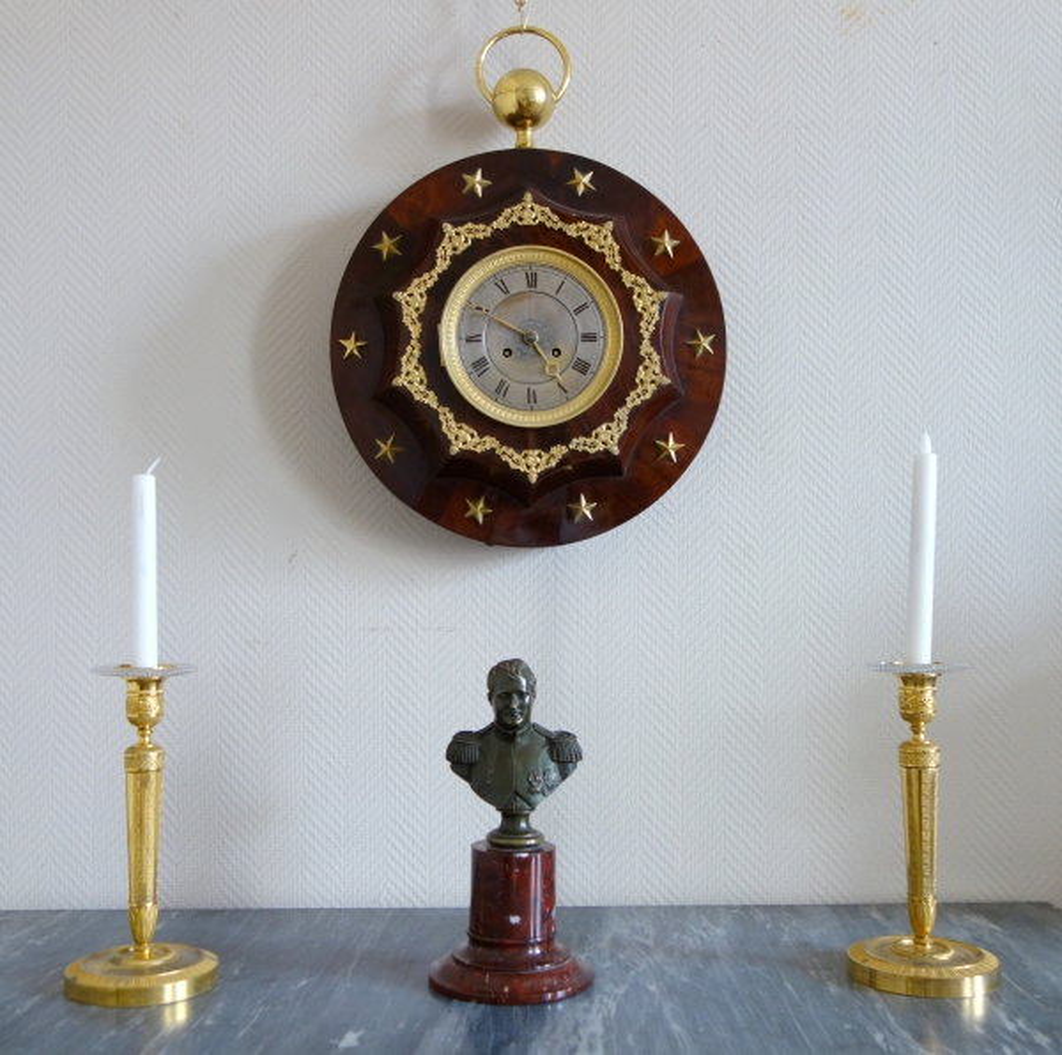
Of pixel 298,259 and the bust of a man seen at 514,756, the one in front from the camera's view is the bust of a man seen at 514,756.
Measured from the camera, the mahogany clock case seen at 484,471 is 1.88 m away.
Pixel 1059,78 is at a depth of 1.96 m.
The segment joining the gilt bronze candlestick seen at 142,825 and the bust of a man seen at 514,756 has a length of 0.31 m.
The actual distance between the mahogany clock case seen at 484,471 and the clock dial seen at 531,337 is close to 0.13 m.
The camera sees the gilt bronze candlestick seen at 142,825 at a depth of 1.70 m.
The camera sees the white candle seen at 923,558 at a depth of 1.72 m.
Relative to the camera, the clock dial seen at 531,337 sits at a depth of 1.89 m.
